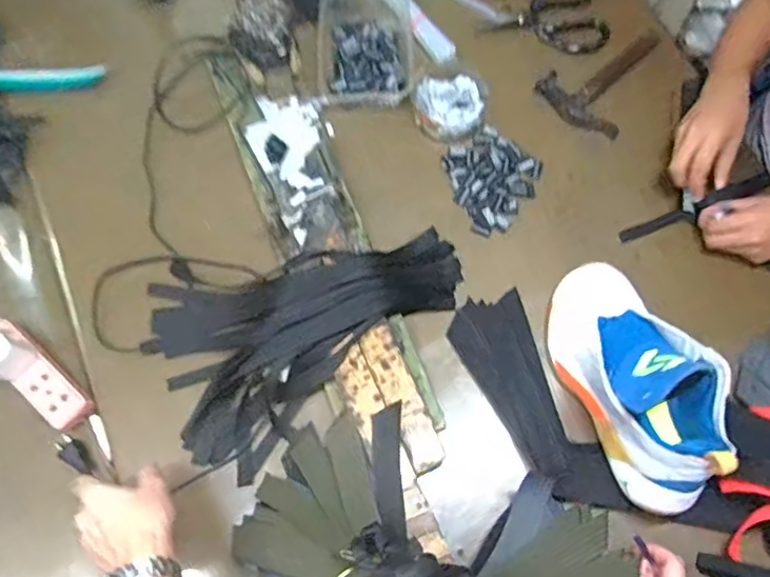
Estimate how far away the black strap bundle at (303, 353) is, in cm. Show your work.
Edge pixels: (141, 345), (461, 281)
True span ≈ 36.3 cm
Span in the image = √((461 − 141)² + (345 − 281)²) = 326 px
Focal length ≈ 590 px
Depth = focal length × true span ÷ span in the image = 590 × 36.3 ÷ 326 = 65.7 cm
